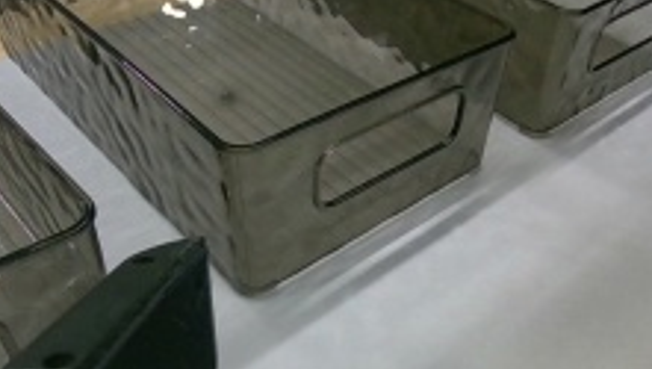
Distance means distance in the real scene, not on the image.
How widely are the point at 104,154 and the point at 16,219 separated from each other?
5.5 cm

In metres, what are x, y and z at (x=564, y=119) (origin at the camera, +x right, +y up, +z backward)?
(0.139, 0.038, -0.360)

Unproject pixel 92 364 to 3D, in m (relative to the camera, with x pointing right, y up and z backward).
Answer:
(-0.023, -0.018, -0.066)

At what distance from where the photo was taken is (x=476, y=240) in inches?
11.49

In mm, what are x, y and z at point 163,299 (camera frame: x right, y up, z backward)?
(-19, -14, -80)

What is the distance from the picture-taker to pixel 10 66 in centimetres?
39.5

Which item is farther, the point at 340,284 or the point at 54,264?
the point at 340,284

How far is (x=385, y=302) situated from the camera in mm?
264

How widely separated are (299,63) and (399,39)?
3.06 inches

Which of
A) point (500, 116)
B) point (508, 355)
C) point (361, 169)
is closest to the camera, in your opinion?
point (508, 355)

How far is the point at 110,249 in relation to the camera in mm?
285

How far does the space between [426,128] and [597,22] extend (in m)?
0.10

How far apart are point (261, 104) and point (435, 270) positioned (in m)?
0.15

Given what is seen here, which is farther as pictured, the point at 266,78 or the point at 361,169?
the point at 266,78

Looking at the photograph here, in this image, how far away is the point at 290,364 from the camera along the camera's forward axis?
241 millimetres

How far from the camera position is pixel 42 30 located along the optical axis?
32.4cm

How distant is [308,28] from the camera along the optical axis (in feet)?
1.36

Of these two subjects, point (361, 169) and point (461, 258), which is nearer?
point (461, 258)

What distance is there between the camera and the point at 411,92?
254 millimetres

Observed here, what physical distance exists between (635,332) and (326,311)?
0.13 meters

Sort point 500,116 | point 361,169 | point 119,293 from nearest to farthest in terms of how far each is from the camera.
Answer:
point 119,293, point 361,169, point 500,116

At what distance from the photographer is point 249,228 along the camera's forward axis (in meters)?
0.24

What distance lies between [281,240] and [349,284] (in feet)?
0.12
